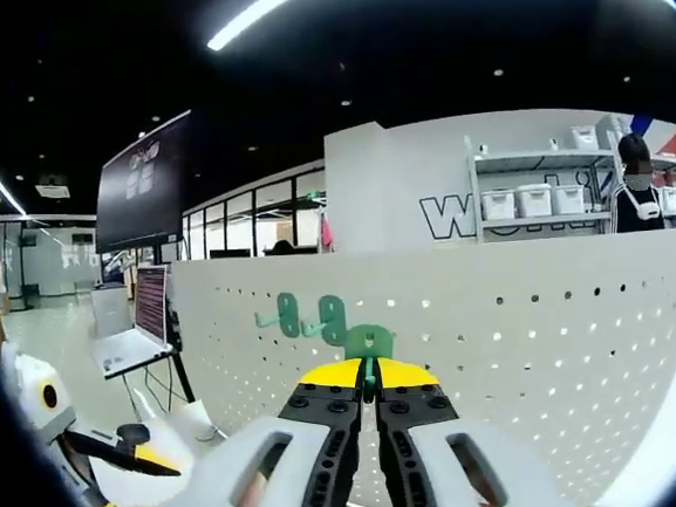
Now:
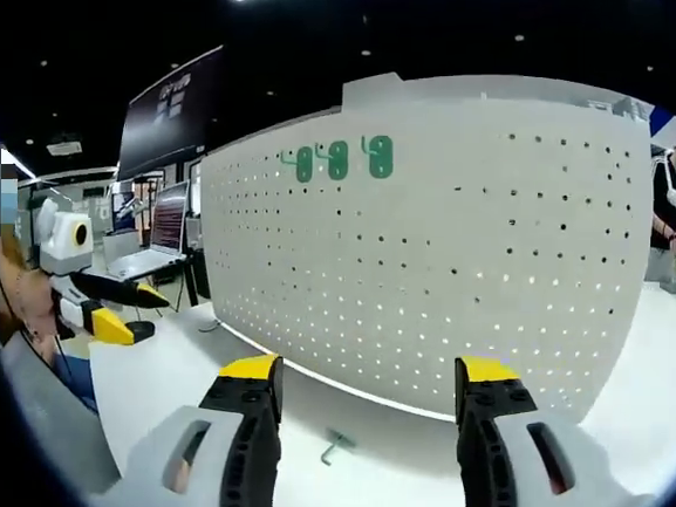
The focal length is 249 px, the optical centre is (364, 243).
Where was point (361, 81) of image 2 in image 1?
[342, 132]
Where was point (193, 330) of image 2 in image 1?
[190, 438]
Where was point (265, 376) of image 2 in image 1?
on the gripper
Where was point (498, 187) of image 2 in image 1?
[546, 361]
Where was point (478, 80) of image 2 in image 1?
[460, 121]
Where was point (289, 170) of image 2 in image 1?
[271, 317]
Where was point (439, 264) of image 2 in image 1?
hidden
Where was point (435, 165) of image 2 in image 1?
[470, 342]
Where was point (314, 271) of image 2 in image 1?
hidden
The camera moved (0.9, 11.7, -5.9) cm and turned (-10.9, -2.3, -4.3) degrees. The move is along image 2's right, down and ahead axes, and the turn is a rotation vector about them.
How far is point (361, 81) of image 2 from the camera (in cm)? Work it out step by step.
Match in image 1: (342, 132)
Lens distortion: too large to triangulate
Depth: about 273.1 cm
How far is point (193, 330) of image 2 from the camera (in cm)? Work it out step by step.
Match in image 1: (190, 438)
Lens distortion: too large to triangulate
Depth: about 44.0 cm
